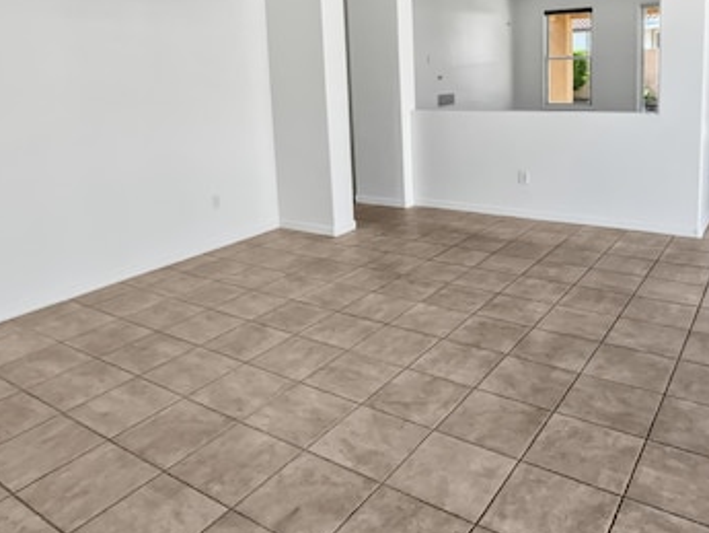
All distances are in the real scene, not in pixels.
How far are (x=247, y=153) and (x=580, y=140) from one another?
2741 millimetres

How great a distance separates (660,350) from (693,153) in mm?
2541

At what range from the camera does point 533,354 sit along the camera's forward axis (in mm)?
3439

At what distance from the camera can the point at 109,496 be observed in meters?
2.39

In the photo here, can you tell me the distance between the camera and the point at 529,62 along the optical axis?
36.0 ft

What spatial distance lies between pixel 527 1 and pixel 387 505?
32.8 feet

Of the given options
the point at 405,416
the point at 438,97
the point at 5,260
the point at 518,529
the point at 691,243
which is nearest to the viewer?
the point at 518,529

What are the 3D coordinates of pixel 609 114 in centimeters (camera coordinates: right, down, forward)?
(202, -118, 582)

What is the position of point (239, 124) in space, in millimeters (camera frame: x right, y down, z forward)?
(-933, -1123, 5925)

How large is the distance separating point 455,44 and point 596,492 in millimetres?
7100

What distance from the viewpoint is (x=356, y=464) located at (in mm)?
2533

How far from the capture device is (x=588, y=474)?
240 cm

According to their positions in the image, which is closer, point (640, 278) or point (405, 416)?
point (405, 416)

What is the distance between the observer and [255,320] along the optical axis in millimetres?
4156

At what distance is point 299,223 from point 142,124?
1.68 meters

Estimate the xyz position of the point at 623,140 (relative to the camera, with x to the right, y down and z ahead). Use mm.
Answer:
(2111, -959, 5738)

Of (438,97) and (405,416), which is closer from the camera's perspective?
(405,416)

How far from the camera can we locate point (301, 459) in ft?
8.48

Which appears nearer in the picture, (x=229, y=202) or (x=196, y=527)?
(x=196, y=527)

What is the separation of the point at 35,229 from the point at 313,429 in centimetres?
263

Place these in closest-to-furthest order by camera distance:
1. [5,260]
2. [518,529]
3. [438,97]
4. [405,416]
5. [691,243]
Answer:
[518,529] < [405,416] < [5,260] < [691,243] < [438,97]

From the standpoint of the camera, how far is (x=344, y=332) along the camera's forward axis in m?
3.88

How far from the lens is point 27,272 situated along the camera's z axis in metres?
4.45
